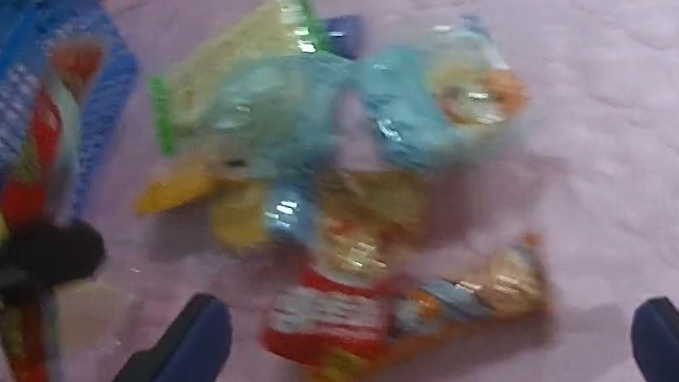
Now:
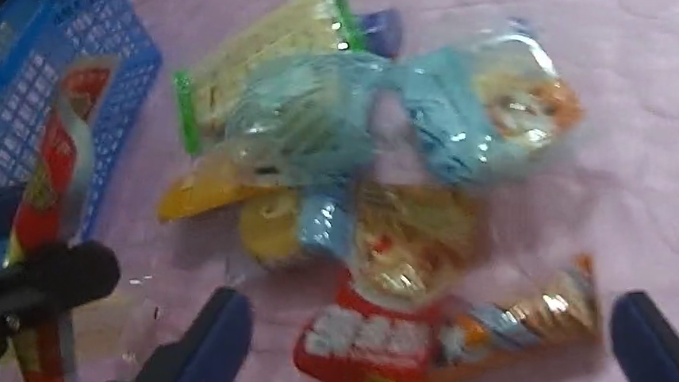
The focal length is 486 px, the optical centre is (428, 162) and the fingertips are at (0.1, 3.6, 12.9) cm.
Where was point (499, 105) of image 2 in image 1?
[449, 96]
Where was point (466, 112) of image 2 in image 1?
[419, 103]
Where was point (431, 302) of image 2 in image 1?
[387, 277]
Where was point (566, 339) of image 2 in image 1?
[517, 312]
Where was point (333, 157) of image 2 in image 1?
[297, 150]
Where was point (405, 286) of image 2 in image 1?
[363, 264]
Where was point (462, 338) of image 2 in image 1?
[417, 311]
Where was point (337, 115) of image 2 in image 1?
[301, 111]
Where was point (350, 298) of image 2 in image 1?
[313, 279]
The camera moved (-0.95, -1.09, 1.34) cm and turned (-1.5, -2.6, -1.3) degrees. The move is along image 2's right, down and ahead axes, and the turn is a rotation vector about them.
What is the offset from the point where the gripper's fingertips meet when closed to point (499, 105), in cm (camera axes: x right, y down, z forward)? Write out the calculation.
In image 1: (449, 96)
Lens distortion: small
Corrected for the turn = (449, 96) rotated by (1.5, 2.6, 1.3) degrees = (473, 84)
Parallax in x = 473 - 499 = -26 px
Pixels from centre = 473 - 428 = 45 px
Depth = (focal length * move right - pixels from centre * move ahead) / parallax = (486 * (-0.95) - 45 * 1.34) / (-26) = (-461.7 - 60.3) / (-26) = -522 / (-26) = 20.1 cm
Right of the camera = (x - centre x) * depth / focal length = (499 - 428) * 20.1 / 486 = 2.9 cm
Down from the camera = (y - centre y) * depth / focal length = (105 - 162) * 20.1 / 486 = -2.4 cm
Offset = (right, down, depth) - fingertips = (2.9, -2.4, 20.1) - (0.1, 3.6, 12.9) = (2.8, -6.0, 7.2) cm
Between the fingers? no
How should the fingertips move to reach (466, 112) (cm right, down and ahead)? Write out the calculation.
In image 1: (419, 103)
Lens distortion: small
Corrected for the turn = (419, 103) rotated by (1.5, 2.6, 1.3) degrees = (443, 90)
Parallax in x = 443 - 466 = -23 px
Pixels from centre = 443 - 428 = 15 px
Depth = (focal length * move right - pixels from centre * move ahead) / parallax = (486 * (-0.95) - 15 * 1.34) / (-23) = (-461.7 - 20.1) / (-23) = -481.8 / (-23) = 20.9 cm
Right of the camera = (x - centre x) * depth / focal length = (466 - 428) * 20.9 / 486 = 1.6 cm
Down from the camera = (y - centre y) * depth / focal length = (112 - 162) * 20.9 / 486 = -2.2 cm
Offset = (right, down, depth) - fingertips = (1.6, -2.2, 20.9) - (0.1, 3.6, 12.9) = (1.5, -5.8, 8.0) cm
Between the fingers? no
